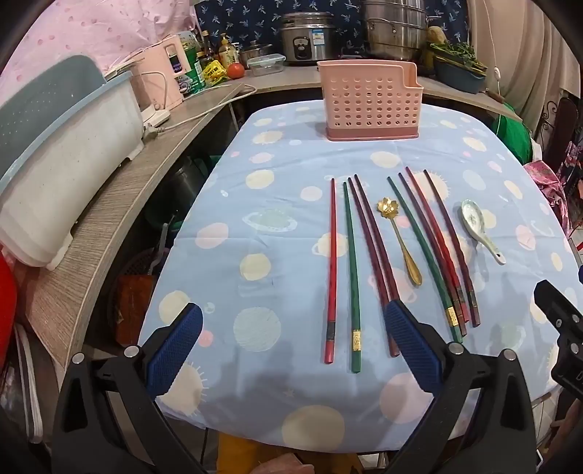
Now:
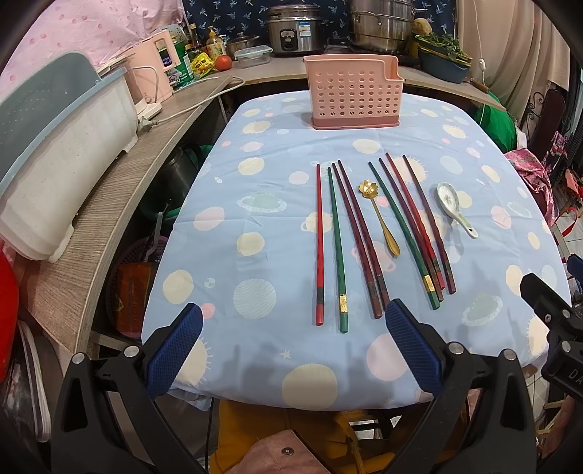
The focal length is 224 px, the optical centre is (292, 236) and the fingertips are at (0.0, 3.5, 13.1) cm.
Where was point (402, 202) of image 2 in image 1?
[424, 222]
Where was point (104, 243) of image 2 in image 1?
[99, 256]
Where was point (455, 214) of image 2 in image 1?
[480, 236]
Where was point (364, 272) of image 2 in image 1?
[381, 304]
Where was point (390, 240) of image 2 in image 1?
[411, 266]
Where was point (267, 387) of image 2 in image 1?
[267, 424]
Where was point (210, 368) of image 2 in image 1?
[205, 401]
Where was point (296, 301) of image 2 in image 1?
[303, 333]
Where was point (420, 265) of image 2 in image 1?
[443, 295]
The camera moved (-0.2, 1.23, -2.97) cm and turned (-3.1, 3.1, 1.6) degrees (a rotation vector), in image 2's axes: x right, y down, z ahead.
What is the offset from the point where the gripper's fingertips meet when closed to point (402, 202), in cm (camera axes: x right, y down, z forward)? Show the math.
Same point in image 1: (424, 222)
Lens distortion: too large to triangulate
Estimated depth ~ 27.6 cm
Right of the camera ~ 15.0 cm
Down from the camera ~ -4.6 cm
Offset = (right, down, depth) - fingertips = (15.0, -4.6, 27.6) - (0.0, 3.5, 13.1) = (15.0, -8.1, 14.5) cm
If I closed now, would that point be between the fingertips? no
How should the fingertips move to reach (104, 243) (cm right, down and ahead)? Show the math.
Same point in image 1: (99, 256)
Lens distortion: too large to triangulate
Estimated depth ~ 22.1 cm
Right of the camera ~ -25.1 cm
Down from the camera ~ 0.9 cm
Offset = (right, down, depth) - fingertips = (-25.1, 0.9, 22.1) - (0.0, 3.5, 13.1) = (-25.1, -2.6, 9.0) cm
If I closed now, would that point be between the fingertips? no
